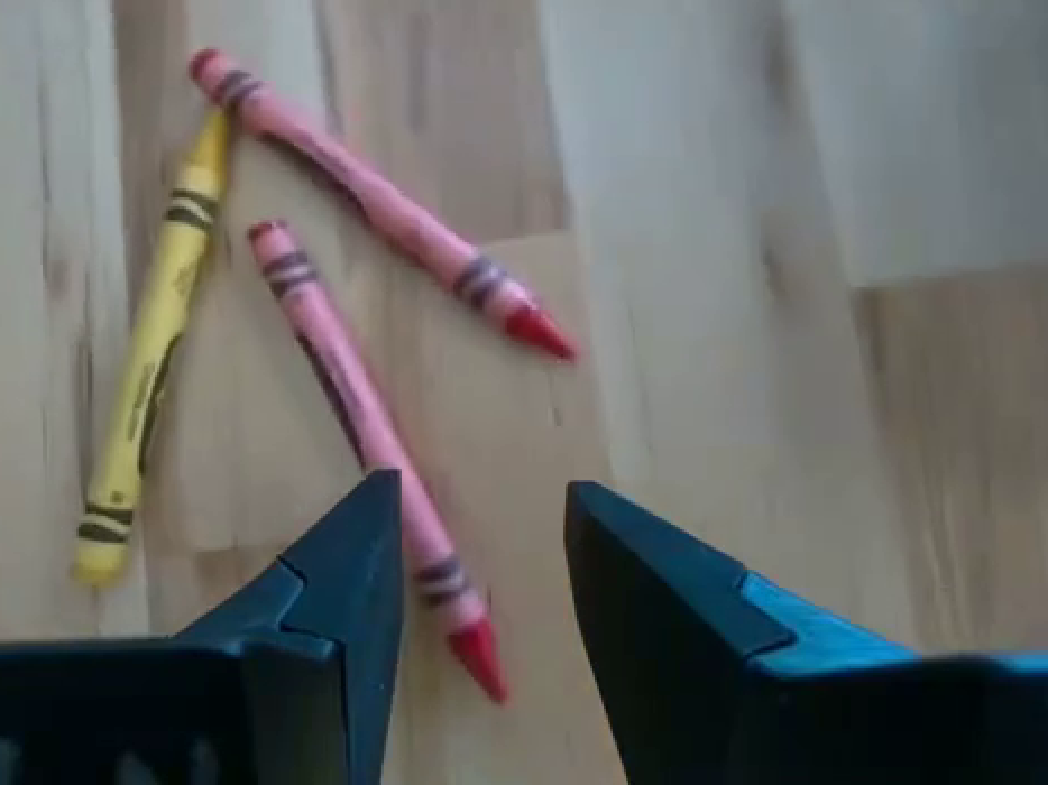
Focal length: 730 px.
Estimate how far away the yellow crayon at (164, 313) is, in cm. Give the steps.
Real size ≈ 9.3 cm
Edge pixels: (91, 584), (220, 108)
Apparent size = sqrt((220 - 91)^2 + (584 - 108)^2) = 493 px
Distance from the camera = focal length * real size / apparent size = 730 * 9.3 / 493 = 13.8 cm
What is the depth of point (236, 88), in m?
0.14
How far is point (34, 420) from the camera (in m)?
0.14
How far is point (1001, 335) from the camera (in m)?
0.12
